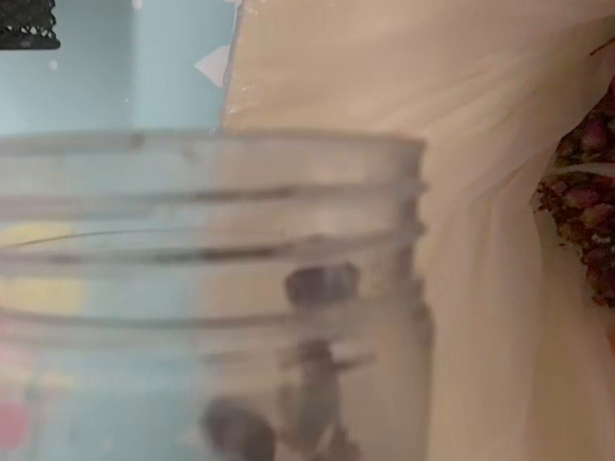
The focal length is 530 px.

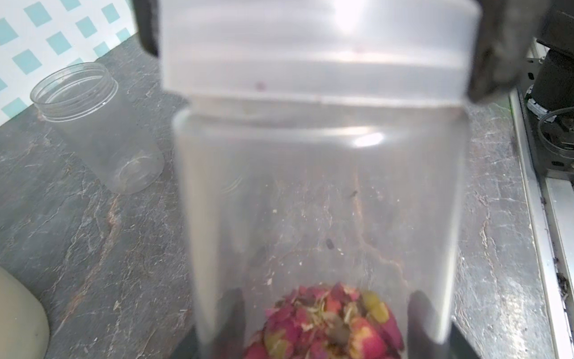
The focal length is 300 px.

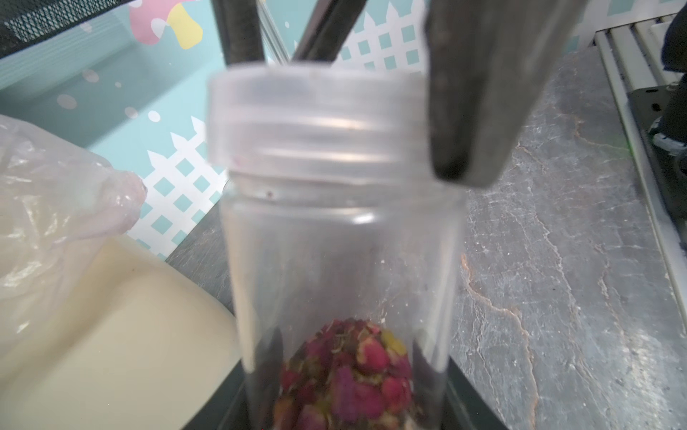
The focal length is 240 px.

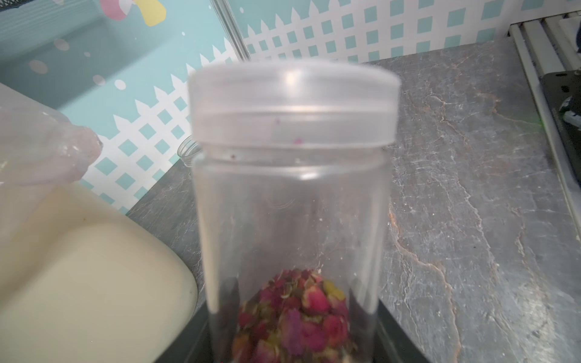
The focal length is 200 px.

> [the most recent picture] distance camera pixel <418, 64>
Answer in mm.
About 457 millimeters
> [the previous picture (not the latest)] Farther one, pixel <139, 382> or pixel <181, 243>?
Pixel <181, 243>
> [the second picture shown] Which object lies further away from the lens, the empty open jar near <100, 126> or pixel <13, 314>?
The empty open jar near <100, 126>
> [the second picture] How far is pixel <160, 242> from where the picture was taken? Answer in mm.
About 313 millimeters
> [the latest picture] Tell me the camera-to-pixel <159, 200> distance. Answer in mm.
About 459 millimeters
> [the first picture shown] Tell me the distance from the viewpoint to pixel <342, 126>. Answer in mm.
About 240 millimeters
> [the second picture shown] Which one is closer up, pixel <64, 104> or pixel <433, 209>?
Pixel <433, 209>
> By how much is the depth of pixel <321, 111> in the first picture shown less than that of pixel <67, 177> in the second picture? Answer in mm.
168 millimeters
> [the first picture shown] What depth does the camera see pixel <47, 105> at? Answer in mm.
About 363 millimeters
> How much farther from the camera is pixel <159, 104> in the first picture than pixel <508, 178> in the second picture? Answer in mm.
148 millimeters
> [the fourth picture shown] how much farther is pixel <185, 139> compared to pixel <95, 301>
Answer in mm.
About 467 millimeters
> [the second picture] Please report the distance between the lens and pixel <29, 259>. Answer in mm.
About 330 millimeters
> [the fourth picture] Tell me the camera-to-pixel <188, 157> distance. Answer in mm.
About 545 millimeters
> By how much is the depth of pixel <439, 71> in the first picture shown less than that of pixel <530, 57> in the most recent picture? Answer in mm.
93 millimeters
